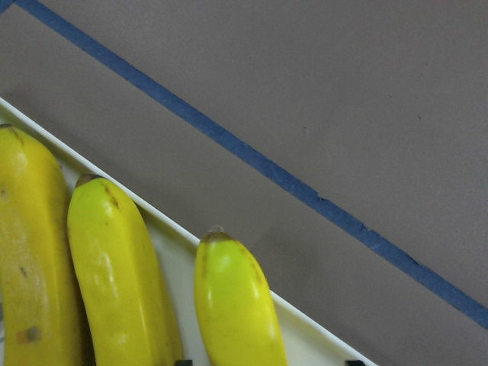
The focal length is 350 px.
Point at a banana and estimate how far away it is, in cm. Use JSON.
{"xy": [234, 306], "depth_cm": 14.9}
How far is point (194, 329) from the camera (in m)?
0.187
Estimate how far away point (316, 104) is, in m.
0.218
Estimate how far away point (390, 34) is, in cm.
22.9
